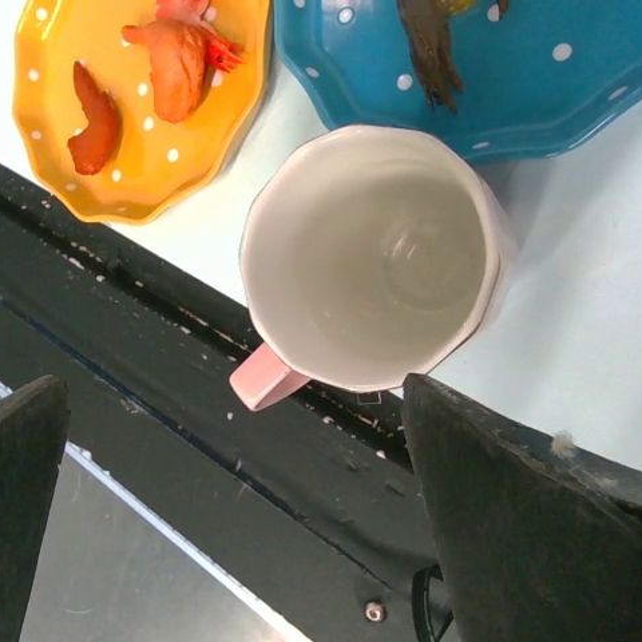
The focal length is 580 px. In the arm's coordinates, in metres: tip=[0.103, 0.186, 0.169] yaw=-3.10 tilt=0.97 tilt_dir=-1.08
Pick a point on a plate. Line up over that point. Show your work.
Plate: at (559, 66)
Where the gripper would land: (311, 369)
Error right in the picture ≈ 0.063 m
Error up in the picture ≈ 0.118 m
Picture right, in the arm's axes = (cos(yaw), sin(yaw)) = (cos(-3.10), sin(-3.10)) = (-0.999, -0.042)
Picture up, in the arm's axes = (-sin(yaw), cos(yaw)) = (0.042, -0.999)
Move = error right × picture right + error up × picture up = 0.063 × (-0.999, -0.042) + 0.118 × (0.042, -0.999) = (-0.058, -0.121) m
New position = tip + move = (0.103, 0.186) + (-0.058, -0.121) = (0.045, 0.065) m
Length of the move = √((-0.058)² + (-0.121)²) = 0.134 m
Lined up before moving (within 0.02 m)? 0.134 ≥ 0.02, so no
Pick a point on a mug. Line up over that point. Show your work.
Mug: at (379, 244)
Where the gripper would land: (311, 369)
Error right in the picture ≈ -0.007 m, after correcting for the viewing angle (in raw pixels, the point is right of the landing spot)
Error up in the picture ≈ 0.048 m
Picture right, in the arm's axes = (cos(yaw), sin(yaw)) = (cos(-3.10), sin(-3.10)) = (-0.999, -0.042)
Picture up, in the arm's axes = (-sin(yaw), cos(yaw)) = (0.042, -0.999)
Move = error right × picture right + error up × picture up = -0.007 × (-0.999, -0.042) + 0.048 × (0.042, -0.999) = (0.009, -0.048) m
New position = tip + move = (0.103, 0.186) + (0.009, -0.048) = (0.112, 0.138) m
Length of the move = √(0.009² + (-0.048)²) = 0.049 m
Lined up before moving (within 0.02 m)? 0.049 ≥ 0.02, so no
